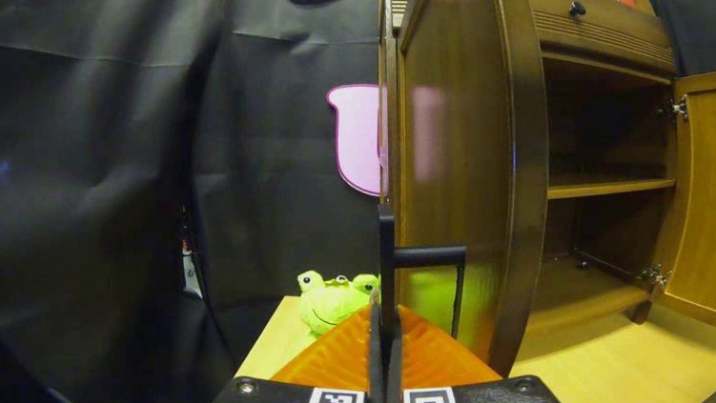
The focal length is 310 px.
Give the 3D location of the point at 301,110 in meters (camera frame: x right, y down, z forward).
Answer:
(-0.141, -0.250, 0.706)

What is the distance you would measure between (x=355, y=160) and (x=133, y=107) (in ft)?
1.699

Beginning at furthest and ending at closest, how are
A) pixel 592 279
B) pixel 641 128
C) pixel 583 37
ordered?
pixel 592 279
pixel 641 128
pixel 583 37

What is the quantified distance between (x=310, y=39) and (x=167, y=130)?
0.458m

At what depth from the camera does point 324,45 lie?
2.222 feet

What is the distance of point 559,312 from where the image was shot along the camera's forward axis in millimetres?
485

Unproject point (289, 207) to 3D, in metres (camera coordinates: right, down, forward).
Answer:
(-0.172, 0.019, 0.749)

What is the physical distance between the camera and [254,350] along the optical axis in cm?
54.4

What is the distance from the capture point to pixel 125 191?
1.207ft

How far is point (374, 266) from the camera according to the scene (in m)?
0.799

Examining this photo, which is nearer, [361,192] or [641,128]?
[641,128]

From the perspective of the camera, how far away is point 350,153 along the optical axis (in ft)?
2.423

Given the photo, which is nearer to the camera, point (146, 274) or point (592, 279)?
point (146, 274)

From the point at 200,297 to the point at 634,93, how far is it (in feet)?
3.672

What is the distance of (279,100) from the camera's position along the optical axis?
0.688 meters

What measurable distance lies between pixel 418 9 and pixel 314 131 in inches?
19.08

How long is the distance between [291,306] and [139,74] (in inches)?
27.08

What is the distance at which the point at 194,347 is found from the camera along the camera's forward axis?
58.2 cm

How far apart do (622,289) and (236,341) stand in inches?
38.03

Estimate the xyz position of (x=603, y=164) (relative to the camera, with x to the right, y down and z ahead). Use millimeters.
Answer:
(617, -87, 581)

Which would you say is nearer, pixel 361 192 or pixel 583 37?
pixel 583 37

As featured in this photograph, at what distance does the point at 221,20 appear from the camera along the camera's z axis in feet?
1.728

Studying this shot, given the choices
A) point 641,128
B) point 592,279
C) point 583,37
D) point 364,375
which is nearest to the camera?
point 364,375
